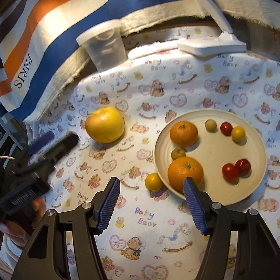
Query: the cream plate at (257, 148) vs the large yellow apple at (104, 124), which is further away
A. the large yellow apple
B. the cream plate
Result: A
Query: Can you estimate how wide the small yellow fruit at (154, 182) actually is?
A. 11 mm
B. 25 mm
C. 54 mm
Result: B
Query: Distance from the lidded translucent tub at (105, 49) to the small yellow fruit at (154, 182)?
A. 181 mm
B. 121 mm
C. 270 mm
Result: C
